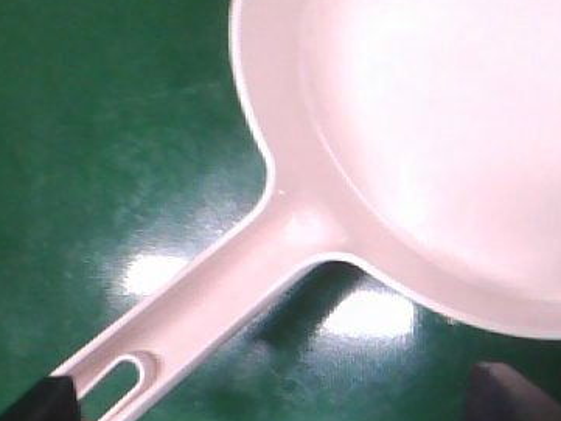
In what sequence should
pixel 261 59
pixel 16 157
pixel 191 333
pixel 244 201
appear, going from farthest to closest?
pixel 16 157 > pixel 244 201 > pixel 261 59 > pixel 191 333

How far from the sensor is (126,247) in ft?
1.177

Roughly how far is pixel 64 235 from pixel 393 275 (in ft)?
0.580

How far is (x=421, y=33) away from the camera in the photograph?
1.070ft

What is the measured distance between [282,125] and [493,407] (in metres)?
0.202

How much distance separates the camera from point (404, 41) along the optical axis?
328 mm

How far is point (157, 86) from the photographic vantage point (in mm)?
364

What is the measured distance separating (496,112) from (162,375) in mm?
169

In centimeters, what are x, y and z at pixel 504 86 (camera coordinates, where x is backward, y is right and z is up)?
(-31.5, 9.1, 5.0)

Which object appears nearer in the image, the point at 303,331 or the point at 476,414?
the point at 476,414

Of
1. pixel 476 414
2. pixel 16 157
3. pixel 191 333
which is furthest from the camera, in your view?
pixel 16 157

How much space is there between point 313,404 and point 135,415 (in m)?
0.096

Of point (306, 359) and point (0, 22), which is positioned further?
point (0, 22)

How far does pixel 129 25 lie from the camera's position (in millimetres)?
371

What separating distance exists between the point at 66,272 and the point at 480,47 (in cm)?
21.4

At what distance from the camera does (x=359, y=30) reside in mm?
334

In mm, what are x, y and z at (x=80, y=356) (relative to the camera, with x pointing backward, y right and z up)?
(-258, -68, -50)

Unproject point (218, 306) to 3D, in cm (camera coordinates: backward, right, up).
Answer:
(-26.1, -2.2, -3.3)

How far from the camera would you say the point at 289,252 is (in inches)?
10.42

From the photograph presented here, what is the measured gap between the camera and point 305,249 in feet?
0.872

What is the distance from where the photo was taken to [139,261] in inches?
14.01

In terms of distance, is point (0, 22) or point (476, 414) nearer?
point (476, 414)

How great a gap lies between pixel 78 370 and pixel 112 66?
0.170 metres
